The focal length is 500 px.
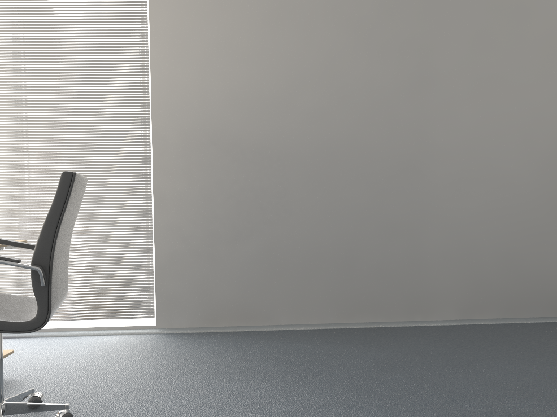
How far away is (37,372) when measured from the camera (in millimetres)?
2758

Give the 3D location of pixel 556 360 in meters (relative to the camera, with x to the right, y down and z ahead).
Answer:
(1.54, 0.84, 2.78)

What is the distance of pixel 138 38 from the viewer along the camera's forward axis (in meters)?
3.57

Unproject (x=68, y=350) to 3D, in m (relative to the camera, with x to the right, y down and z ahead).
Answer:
(-1.32, 0.89, 3.16)

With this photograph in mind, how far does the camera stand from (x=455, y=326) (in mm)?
3548

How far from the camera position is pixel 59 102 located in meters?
3.56

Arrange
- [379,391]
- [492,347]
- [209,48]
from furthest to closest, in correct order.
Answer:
1. [209,48]
2. [492,347]
3. [379,391]

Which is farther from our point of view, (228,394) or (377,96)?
(377,96)

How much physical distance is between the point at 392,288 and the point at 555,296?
3.93ft

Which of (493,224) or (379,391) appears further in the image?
(493,224)

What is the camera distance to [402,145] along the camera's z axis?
3583 mm

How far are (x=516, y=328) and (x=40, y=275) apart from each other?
3.05 meters

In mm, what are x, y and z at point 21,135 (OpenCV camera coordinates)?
(-1825, -521, 3556)

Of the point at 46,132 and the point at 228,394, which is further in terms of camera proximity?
the point at 46,132

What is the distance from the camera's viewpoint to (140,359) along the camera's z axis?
295 centimetres

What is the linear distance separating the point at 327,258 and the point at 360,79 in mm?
1295

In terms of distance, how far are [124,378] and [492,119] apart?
117 inches

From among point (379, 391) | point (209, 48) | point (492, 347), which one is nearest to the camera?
point (379, 391)

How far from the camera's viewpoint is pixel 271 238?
356cm

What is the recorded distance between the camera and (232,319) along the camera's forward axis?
11.7ft

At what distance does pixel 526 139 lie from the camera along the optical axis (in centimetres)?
361

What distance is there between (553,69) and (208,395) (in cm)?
324

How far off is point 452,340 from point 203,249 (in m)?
1.77
